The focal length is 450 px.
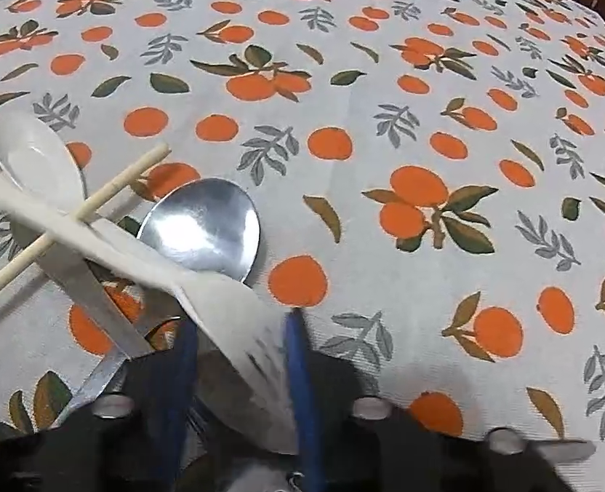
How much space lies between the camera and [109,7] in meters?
0.264

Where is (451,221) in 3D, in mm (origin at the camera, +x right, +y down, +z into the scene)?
(64, -10, 184)

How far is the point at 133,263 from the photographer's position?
0.134 metres

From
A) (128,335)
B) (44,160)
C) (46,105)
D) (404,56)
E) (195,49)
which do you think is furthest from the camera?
(404,56)

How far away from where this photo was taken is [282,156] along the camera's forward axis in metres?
0.194

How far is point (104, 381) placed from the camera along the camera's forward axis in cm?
12.3

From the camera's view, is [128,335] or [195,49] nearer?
[128,335]

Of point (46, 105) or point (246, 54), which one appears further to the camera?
point (246, 54)

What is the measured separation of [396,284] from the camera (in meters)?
0.163

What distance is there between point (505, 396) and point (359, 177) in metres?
0.108

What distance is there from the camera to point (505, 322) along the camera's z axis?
15.9cm

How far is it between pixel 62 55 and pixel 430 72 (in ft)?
0.744

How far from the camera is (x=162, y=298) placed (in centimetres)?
14.6

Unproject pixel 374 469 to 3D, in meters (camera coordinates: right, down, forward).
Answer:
(0.013, 0.038, 0.069)

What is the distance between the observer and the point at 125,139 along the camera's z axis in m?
0.188

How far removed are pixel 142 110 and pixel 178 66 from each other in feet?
0.138

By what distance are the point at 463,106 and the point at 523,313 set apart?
13.0 centimetres

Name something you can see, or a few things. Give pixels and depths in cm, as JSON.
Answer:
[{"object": "cream plastic fork", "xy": [125, 255], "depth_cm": 13.7}, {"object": "shiny steel spoon", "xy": [203, 223], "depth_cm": 14.6}, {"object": "glossy white spoon", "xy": [35, 159], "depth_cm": 16.1}]
